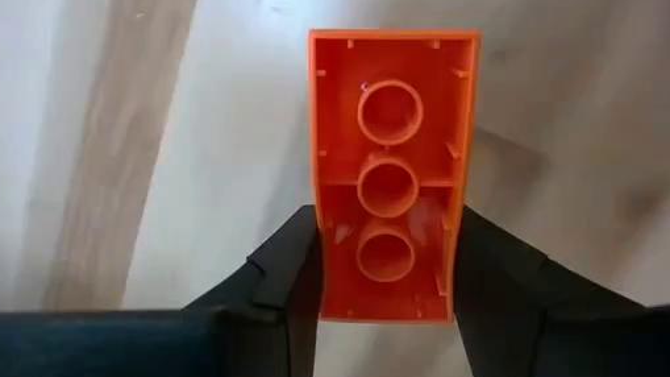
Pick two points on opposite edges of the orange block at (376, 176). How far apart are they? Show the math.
Real span ≈ 3.1 cm
Opposite edges: (313, 176), (465, 176)
Span in pixels = 465 - 313 = 152 px
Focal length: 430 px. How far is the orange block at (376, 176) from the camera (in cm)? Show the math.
Depth = focal length · real span / span in pixels = 430 · 3.1 / 152 = 8.8 cm
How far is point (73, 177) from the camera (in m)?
0.158
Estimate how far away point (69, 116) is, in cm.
15.1
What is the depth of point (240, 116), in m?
0.148
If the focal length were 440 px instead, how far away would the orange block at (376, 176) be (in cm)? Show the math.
Depth = focal length · real span / span in pixels = 440 · 3.1 / 152 = 9.0 cm
